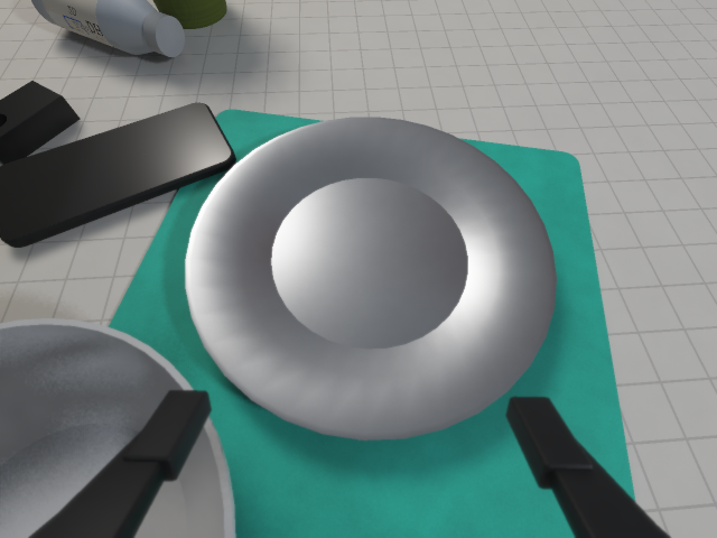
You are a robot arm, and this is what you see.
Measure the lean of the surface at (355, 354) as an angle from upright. ~69 degrees
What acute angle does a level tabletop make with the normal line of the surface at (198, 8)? ~7 degrees
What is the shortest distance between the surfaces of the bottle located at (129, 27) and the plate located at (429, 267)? ~14 centimeters
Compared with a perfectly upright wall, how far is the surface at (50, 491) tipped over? ~90 degrees
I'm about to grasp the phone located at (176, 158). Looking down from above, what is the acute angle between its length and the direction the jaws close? ~31 degrees
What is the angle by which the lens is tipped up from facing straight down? ~28 degrees
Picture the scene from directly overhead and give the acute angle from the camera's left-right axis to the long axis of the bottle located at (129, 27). ~27 degrees
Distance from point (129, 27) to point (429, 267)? ~31 centimeters
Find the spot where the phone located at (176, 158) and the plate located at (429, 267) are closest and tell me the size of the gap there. ~2 centimeters
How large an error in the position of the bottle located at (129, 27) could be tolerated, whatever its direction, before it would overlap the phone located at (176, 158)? ~6 centimeters
